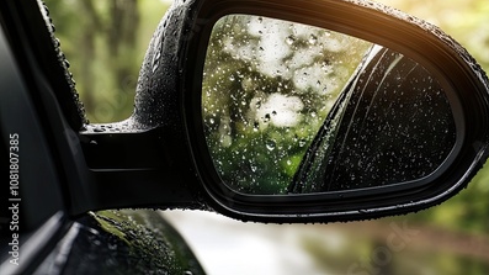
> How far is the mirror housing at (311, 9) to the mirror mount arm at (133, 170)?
Estimated: 17.5 centimetres.
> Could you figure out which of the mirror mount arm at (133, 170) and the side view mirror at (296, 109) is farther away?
The side view mirror is more distant.
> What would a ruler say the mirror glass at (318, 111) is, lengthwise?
17.4 centimetres or so.
